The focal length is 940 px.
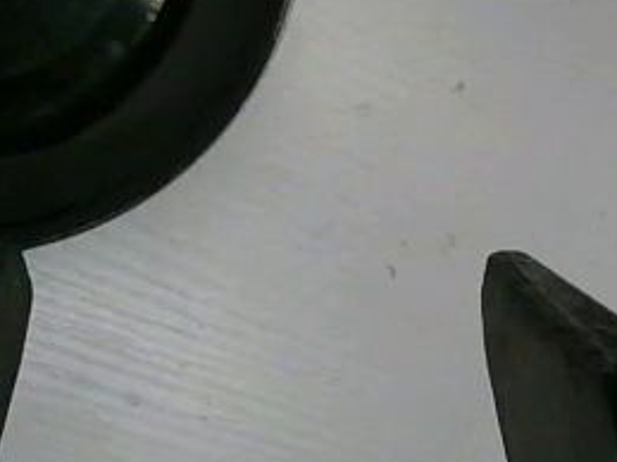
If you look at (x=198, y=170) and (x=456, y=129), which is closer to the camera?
(x=198, y=170)

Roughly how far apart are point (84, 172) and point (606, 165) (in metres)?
0.17

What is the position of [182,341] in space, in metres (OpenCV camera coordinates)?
(-0.033, 0.028, 0.244)

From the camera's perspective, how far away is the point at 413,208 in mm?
266

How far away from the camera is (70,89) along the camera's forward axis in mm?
209

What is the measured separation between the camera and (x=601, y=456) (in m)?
0.10

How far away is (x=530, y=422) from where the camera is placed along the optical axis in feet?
0.41

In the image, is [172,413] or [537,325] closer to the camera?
[537,325]

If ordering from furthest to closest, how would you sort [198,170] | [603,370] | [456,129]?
[456,129] → [198,170] → [603,370]

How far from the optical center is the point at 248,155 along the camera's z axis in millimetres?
241

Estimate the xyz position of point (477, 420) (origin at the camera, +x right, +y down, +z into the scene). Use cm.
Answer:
(5.2, 5.8, 29.3)

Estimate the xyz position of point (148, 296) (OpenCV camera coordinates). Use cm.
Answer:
(-4.0, 1.6, 23.7)

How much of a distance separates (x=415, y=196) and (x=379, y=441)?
0.07 m

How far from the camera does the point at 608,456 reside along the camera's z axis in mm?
93

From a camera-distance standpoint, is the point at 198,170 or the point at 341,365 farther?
the point at 341,365

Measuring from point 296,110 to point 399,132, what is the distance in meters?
0.03

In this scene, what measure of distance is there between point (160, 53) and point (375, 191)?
0.08 metres

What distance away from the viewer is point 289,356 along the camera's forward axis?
0.846 ft

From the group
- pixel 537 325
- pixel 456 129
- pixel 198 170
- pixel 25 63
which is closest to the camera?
pixel 537 325

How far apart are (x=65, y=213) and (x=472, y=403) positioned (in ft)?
0.47

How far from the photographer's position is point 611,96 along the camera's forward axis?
0.29 meters

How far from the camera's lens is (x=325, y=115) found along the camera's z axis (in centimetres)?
24.7

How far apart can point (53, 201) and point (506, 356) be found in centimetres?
11.2
